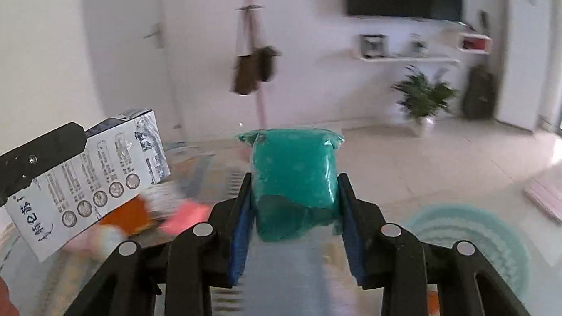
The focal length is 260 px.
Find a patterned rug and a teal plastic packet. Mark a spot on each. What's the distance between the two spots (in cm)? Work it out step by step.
Patterned rug: at (281, 307), depth ≈ 20.5 cm
Teal plastic packet: at (294, 182), depth ≈ 9.9 cm
Offset in the image plane ≈ 16.3 cm
Depth offset = 20.5 − 9.9 = 10.6 cm
Straight-line distance = √(offset in the image plane² + depth offset²) = √(16.3² + 10.6²) = 19.4 cm
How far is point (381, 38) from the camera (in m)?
1.738
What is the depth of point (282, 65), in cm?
179.4
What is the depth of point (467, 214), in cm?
37.4
